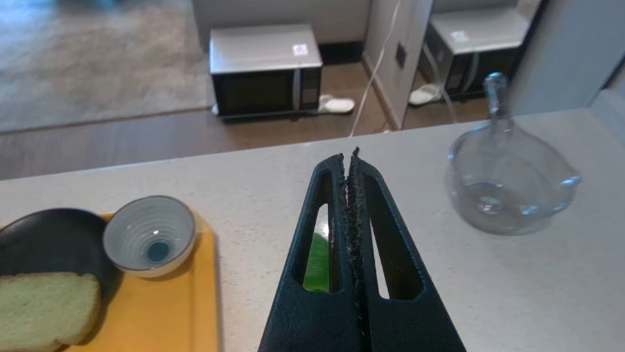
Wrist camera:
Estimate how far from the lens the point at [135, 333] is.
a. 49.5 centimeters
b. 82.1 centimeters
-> a. 49.5 centimeters
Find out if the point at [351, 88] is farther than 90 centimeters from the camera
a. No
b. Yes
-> b. Yes
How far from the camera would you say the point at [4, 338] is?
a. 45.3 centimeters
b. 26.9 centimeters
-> a. 45.3 centimeters
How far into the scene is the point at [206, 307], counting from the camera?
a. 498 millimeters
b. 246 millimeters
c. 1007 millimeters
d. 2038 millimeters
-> a. 498 millimeters
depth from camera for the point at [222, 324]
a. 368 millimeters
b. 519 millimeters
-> b. 519 millimeters
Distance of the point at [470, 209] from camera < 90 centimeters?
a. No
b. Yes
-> b. Yes
